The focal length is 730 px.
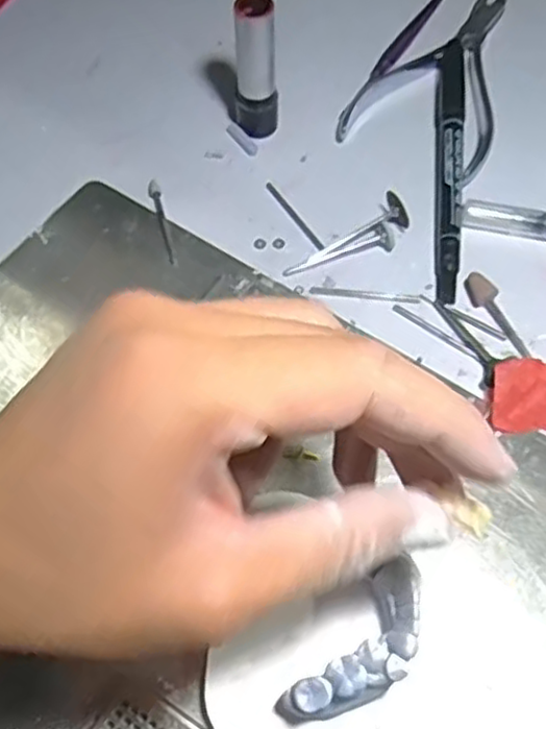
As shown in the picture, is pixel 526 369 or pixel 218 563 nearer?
pixel 218 563

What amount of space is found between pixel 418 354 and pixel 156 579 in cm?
16.6

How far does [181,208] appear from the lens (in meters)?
0.321

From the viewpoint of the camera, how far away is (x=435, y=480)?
19.0 cm

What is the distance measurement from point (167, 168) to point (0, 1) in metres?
0.145

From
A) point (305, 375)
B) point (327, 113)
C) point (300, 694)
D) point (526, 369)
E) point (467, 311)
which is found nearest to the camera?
point (305, 375)

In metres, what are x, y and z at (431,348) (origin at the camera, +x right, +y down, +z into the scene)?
(0.062, -0.006, 0.287)

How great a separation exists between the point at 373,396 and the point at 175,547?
2.05 inches

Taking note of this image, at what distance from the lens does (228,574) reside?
6.17 inches

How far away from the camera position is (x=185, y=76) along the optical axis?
1.181 ft

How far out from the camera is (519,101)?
13.71 inches

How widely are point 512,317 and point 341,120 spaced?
0.399 feet

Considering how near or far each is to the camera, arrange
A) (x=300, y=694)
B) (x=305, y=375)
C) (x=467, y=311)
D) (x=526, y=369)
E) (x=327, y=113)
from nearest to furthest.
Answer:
(x=305, y=375)
(x=300, y=694)
(x=526, y=369)
(x=467, y=311)
(x=327, y=113)

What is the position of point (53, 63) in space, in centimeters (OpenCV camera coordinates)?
(-10.4, -14.2, 35.9)

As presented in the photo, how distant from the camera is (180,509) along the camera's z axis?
15.0cm

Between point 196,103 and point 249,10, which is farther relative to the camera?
point 196,103

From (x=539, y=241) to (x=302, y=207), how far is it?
0.331 feet

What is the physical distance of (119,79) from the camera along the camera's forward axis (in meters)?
0.359

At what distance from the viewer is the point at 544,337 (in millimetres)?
289

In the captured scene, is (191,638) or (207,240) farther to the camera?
(207,240)

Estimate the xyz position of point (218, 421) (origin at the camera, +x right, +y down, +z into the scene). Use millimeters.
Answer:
(-11, 11, 145)

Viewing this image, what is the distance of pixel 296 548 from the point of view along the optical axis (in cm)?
16.4

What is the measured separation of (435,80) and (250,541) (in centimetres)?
27.1
